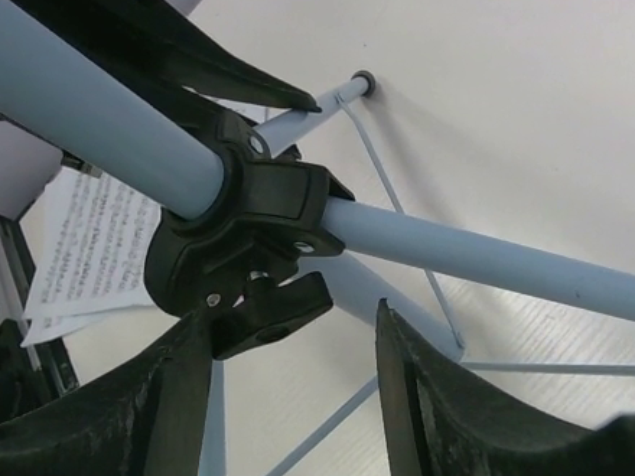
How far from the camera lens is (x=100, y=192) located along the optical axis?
24.53 inches

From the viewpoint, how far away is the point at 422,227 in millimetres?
154

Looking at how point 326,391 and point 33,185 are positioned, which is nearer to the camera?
point 326,391

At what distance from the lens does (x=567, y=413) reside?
11.58 inches

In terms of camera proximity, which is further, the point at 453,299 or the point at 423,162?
the point at 423,162

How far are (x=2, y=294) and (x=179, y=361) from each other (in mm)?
640

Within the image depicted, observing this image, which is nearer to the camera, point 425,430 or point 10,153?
point 425,430

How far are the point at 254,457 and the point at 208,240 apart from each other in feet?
0.93

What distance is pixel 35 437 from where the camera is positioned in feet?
0.23

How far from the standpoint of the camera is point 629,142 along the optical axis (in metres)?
0.33

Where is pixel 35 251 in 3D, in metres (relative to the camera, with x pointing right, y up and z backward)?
(-0.326, -0.016, -0.650)

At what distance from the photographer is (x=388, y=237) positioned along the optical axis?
151mm

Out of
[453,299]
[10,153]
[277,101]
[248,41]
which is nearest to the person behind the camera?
[277,101]

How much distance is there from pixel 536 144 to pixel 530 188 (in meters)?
0.03

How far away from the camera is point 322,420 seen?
0.37 meters

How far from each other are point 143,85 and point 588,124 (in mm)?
272

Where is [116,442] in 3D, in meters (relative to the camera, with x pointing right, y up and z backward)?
(-0.027, -0.028, -0.076)

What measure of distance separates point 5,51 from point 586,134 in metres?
0.33

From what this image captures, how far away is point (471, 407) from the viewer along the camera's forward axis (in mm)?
83

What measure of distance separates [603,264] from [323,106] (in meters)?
0.18

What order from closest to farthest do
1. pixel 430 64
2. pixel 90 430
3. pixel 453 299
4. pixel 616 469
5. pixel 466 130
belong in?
pixel 616 469 → pixel 90 430 → pixel 453 299 → pixel 466 130 → pixel 430 64

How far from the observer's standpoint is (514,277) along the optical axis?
6.18 inches

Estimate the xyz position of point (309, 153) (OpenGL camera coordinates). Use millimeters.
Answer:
(-7, 70, -472)
